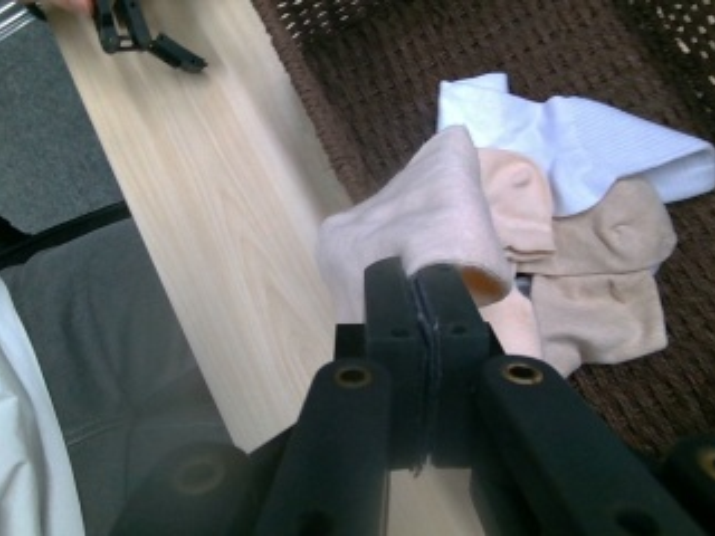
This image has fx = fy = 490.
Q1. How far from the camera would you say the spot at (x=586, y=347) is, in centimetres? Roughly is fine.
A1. roughly 28 centimetres

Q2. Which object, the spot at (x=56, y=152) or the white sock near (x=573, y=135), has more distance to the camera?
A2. the spot at (x=56, y=152)

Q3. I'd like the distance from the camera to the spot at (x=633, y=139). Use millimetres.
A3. roughly 312 millimetres

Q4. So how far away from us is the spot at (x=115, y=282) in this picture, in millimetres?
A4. roughly 450 millimetres

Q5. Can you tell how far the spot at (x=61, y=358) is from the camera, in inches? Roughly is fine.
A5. roughly 17 inches

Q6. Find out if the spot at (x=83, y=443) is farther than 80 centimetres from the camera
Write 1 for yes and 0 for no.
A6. 0

